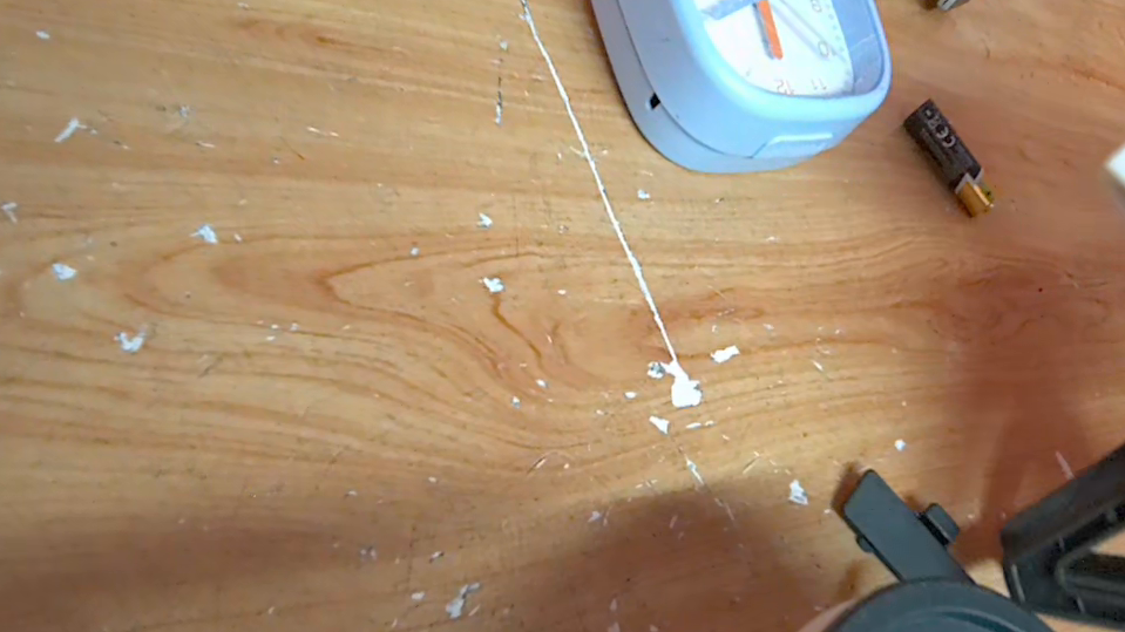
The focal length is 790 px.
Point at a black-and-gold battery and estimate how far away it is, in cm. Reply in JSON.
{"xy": [928, 128], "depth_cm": 32.6}
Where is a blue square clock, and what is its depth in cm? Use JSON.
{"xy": [733, 0], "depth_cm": 23.7}
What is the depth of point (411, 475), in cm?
17.0
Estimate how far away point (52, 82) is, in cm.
16.5
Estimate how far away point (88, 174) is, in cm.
16.1
